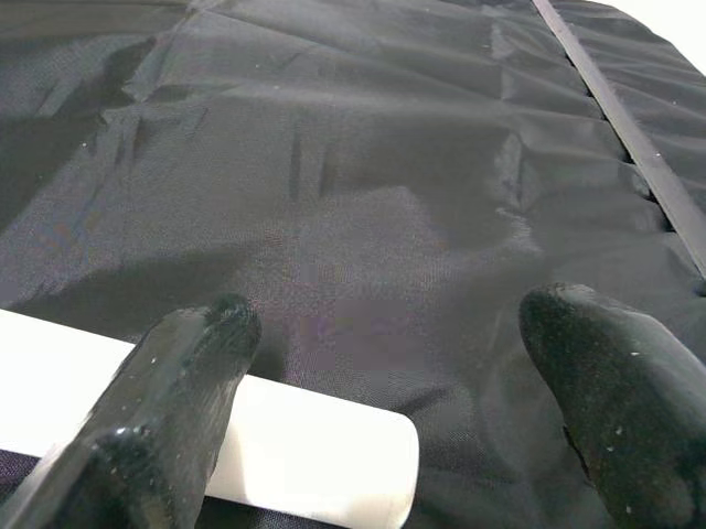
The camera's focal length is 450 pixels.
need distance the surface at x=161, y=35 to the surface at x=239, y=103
7.1 centimetres.
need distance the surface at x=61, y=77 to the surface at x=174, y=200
10.0 centimetres.
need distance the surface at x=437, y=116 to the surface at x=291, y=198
11.0 centimetres.
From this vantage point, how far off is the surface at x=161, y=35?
24.6 centimetres.
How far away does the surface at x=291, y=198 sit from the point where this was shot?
18.5 centimetres.
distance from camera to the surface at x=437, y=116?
24.8 centimetres.
